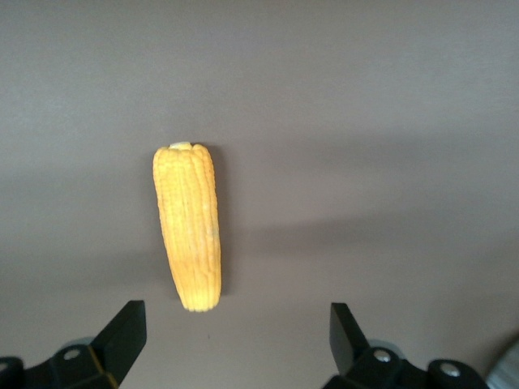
To pick up the corn located at (182, 165), how wide is it across? In centimetres, please. Digits only.

4.7

How far off is the corn located at (182, 165) from whoever took this picture? In centimetres, please. Digits only.

24.7

Measure longest side of the corn located at (182, 165). In centimetres, please. Digits only.

15.3

